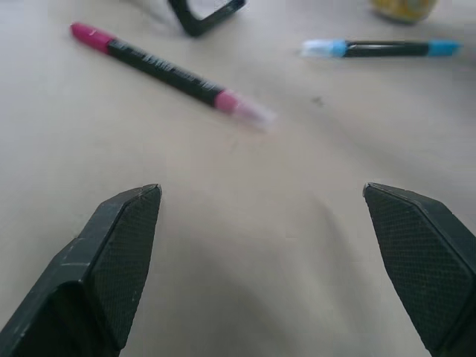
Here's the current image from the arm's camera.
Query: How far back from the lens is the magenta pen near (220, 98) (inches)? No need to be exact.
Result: 6 in
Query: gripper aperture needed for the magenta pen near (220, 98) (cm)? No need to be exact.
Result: 1 cm
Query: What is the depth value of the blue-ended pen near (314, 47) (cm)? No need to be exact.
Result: 20 cm
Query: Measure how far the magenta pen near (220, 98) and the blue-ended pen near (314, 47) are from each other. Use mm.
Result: 93 mm
